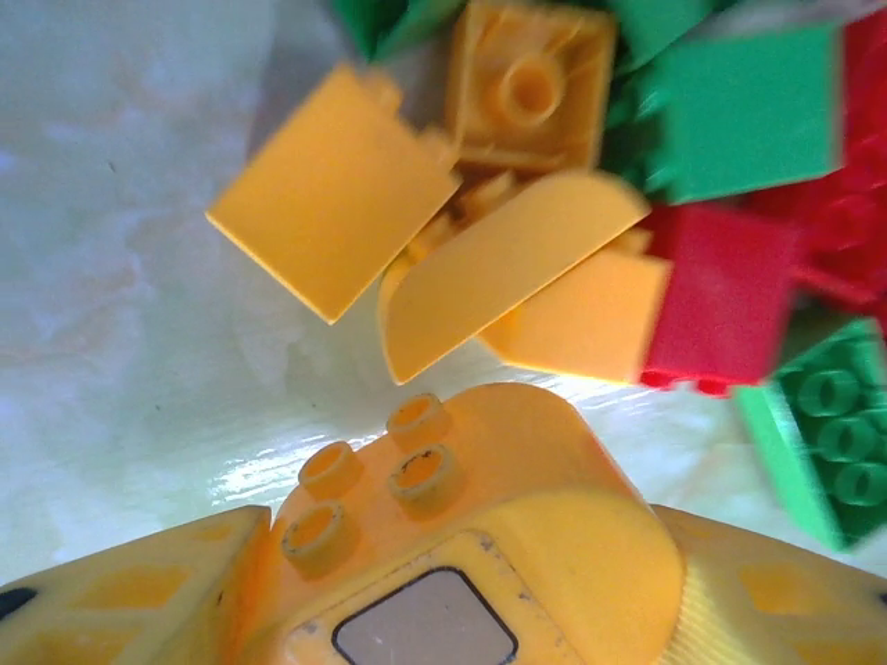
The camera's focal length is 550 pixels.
(1) How wide should I open the fingers to get around the orange lego at (x=340, y=190)? Report lengths in cm. A rough figure will do. Format: JSON
Solution: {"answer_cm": 4}
(2) Roughly how far is the orange lego at (x=340, y=190) from the green brick at (x=728, y=117) in the actual scene? Report lengths in cm. A rough figure will do. Format: JSON
Solution: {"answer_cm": 8}
